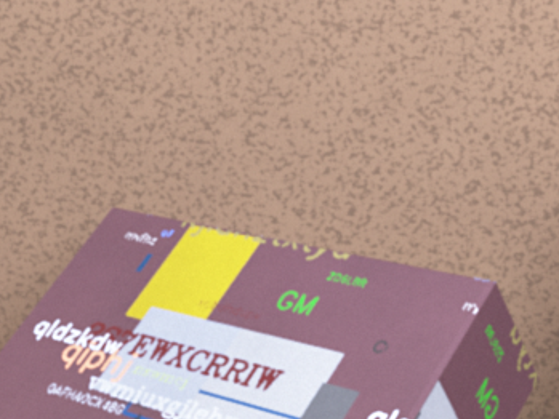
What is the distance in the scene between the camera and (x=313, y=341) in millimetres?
286

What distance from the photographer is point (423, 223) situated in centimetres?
39.0

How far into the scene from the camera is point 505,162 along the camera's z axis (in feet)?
1.24

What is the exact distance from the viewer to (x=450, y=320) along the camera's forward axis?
0.910ft

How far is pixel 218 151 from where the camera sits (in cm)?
38.9

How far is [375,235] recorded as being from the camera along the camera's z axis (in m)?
0.39

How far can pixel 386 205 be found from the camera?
389 mm

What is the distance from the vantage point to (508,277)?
0.39 metres

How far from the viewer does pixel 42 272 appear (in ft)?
1.36
